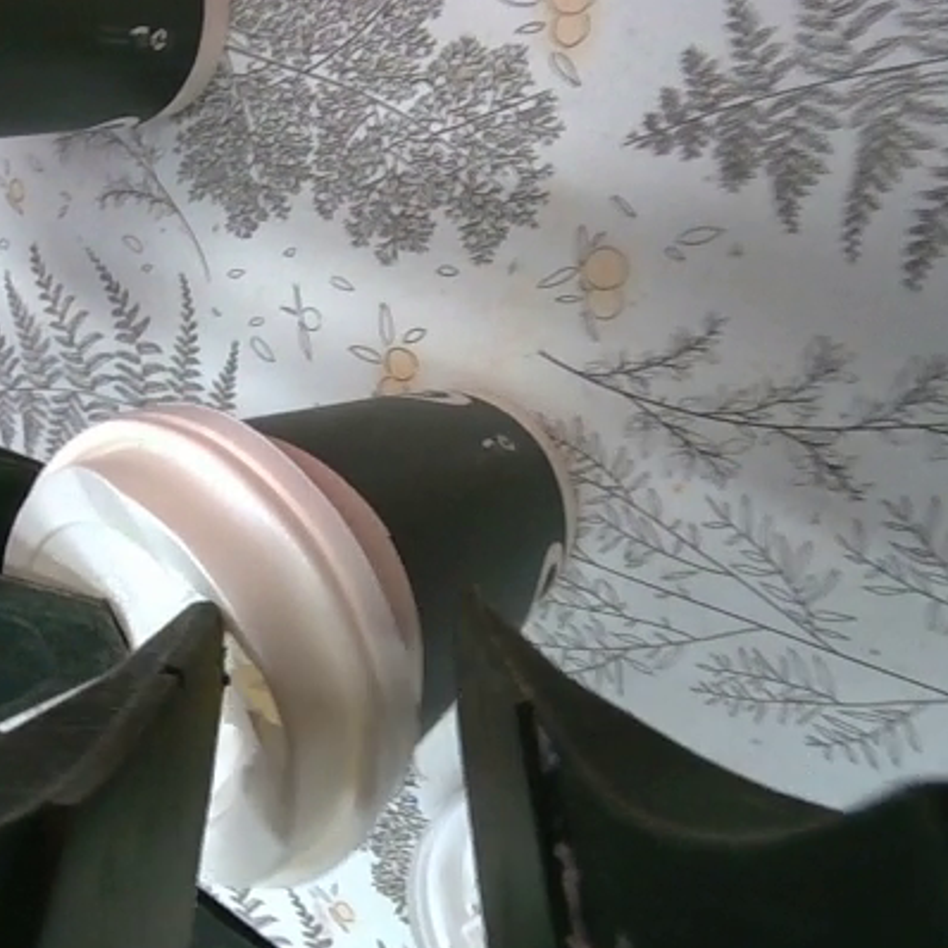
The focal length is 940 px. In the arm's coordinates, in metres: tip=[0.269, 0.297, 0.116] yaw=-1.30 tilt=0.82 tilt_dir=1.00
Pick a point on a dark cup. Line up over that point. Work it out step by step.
Dark cup: pixel (468, 487)
Going straight down, the gripper lands at: (339, 619)
Error right in the picture ~ -0.005 m (measured parallel to the ground, though from here the point appears right of the landing spot)
Error up in the picture ~ 0.010 m
Picture right, in the arm's axes = (cos(yaw), sin(yaw)) = (cos(-1.30), sin(-1.30)) = (0.267, -0.964)
Picture up, in the arm's axes = (-sin(yaw), cos(yaw)) = (0.964, 0.267)
Move = error right * picture right + error up * picture up = -0.005 * (0.267, -0.964) + 0.010 * (0.964, 0.267) = (0.008, 0.007) m
Goal = tip + move = (0.269, 0.297) + (0.008, 0.007) = (0.277, 0.304) m
Length of the move = sqrt(0.008**2 + 0.007**2) = 0.011 m
Lined up already (within 0.02 m)? 0.011 < 0.02, so yes
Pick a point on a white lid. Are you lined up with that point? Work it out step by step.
White lid: pixel (165, 510)
Going straight down, the gripper lands at: (339, 619)
Error right in the picture ~ -0.022 m
Error up in the picture ~ 0.019 m
Picture right, in the arm's axes = (cos(yaw), sin(yaw)) = (cos(-1.30), sin(-1.30)) = (0.267, -0.964)
Picture up, in the arm's axes = (-sin(yaw), cos(yaw)) = (0.964, 0.267)
Move = error right * picture right + error up * picture up = -0.022 * (0.267, -0.964) + 0.019 * (0.964, 0.267) = (0.012, 0.026) m
Goal = tip + move = (0.269, 0.297) + (0.012, 0.026) = (0.281, 0.323) m
Length of the move = sqrt(0.012**2 + 0.026**2) = 0.029 m
Lined up (within 0.02 m)? 0.029 >= 0.02, so no
